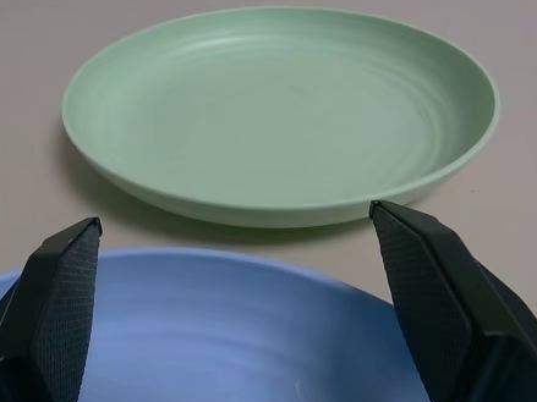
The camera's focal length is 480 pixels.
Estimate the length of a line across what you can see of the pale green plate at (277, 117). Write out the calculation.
Actual span ≈ 18.4 cm
Edges: (62, 117), (497, 117)
Span in pixels = 497 - 62 = 435 px
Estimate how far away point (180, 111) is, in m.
0.25
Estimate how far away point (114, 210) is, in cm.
19.8
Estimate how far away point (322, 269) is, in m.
0.17
